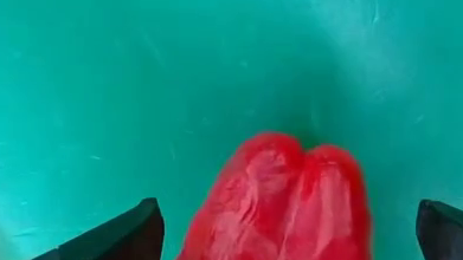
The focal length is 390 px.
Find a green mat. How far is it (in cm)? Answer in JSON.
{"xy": [55, 64], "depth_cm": 15.7}
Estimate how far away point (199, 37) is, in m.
0.149
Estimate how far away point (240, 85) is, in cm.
15.2
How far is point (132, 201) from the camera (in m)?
0.167
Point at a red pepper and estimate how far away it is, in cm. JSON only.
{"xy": [276, 253], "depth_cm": 10.9}
